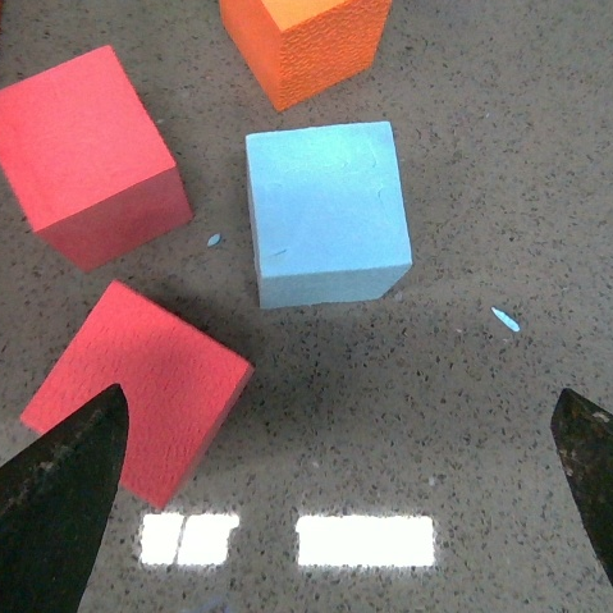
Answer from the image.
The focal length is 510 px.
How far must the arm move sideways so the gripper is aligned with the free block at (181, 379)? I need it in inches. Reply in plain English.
Roughly 1.8 inches to the left for the free block at (181, 379).
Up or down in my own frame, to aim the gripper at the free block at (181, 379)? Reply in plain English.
In the gripper's own frame, pointing straight at the free block at (181, 379) requires the gripper to move down.
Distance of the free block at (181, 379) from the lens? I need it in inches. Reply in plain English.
About 7.0 inches.
